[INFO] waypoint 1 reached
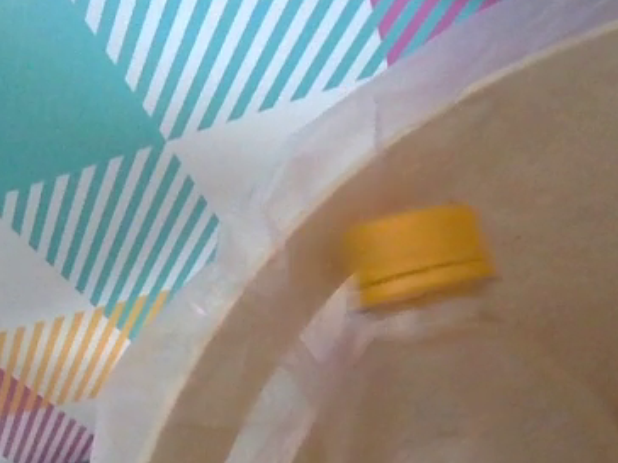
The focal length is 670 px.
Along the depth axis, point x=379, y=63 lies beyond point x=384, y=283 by 3.6 inches.
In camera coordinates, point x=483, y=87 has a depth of 6.0 inches.
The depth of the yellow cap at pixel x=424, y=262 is 5.6 inches.
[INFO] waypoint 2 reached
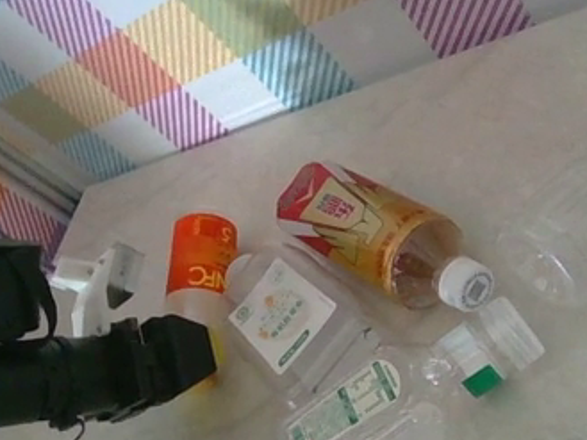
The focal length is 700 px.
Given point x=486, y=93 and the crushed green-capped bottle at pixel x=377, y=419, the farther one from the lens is point x=486, y=93.
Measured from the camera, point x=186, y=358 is 19.8 inches away.
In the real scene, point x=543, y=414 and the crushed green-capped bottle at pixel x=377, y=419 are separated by 3.6 inches, point to point.
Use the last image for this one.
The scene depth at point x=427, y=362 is 15.3 inches.
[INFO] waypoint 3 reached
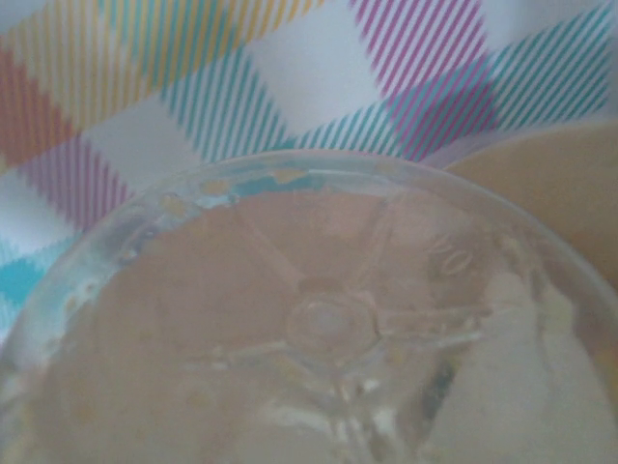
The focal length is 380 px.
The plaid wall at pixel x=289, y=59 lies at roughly 12.0 inches from the camera.
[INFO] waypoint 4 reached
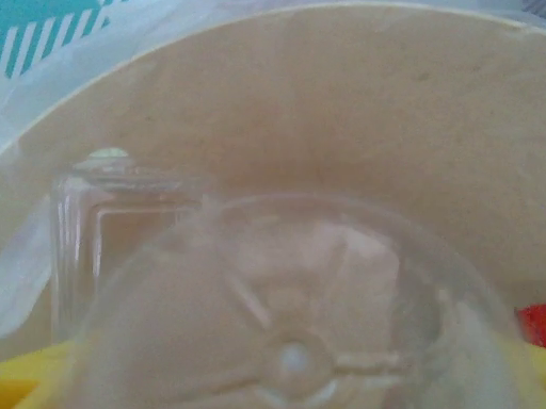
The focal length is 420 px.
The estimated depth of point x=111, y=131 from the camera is 6.7 inches.
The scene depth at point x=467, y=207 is 8.3 inches.
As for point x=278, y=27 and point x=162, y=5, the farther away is point x=162, y=5.
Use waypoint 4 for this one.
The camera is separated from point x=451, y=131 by 7.5 inches.
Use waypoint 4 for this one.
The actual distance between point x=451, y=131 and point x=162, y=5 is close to 7.8 inches.
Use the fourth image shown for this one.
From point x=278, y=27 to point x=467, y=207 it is 5.1 inches.
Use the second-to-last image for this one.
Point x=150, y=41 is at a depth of 11.7 inches.
